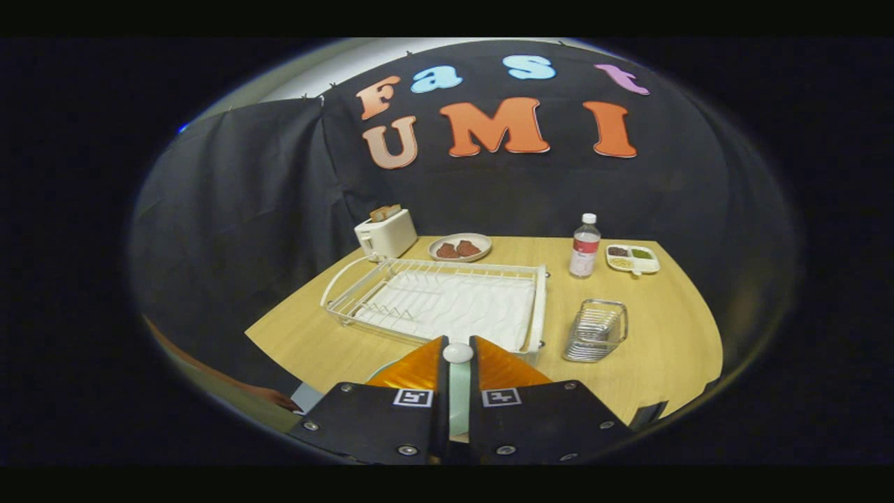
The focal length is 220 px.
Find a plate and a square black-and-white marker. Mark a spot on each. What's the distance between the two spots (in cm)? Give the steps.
Plate: pixel (479, 239), depth ≈ 67.8 cm
Square black-and-white marker: pixel (411, 397), depth ≈ 7.9 cm
Difference in the image plane ≈ 27.2 cm
Depth difference = 67.8 − 7.9 = 59.9 cm
Straight-line distance = √(difference in the image plane² + depth difference²) = √(27.2² + 59.9²) = 65.8 cm
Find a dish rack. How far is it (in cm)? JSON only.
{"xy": [420, 299], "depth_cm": 51.0}
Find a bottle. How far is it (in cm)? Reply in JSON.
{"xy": [588, 236], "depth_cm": 37.1}
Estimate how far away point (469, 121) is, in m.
0.53
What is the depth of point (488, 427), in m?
0.06
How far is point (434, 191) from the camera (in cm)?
73.3
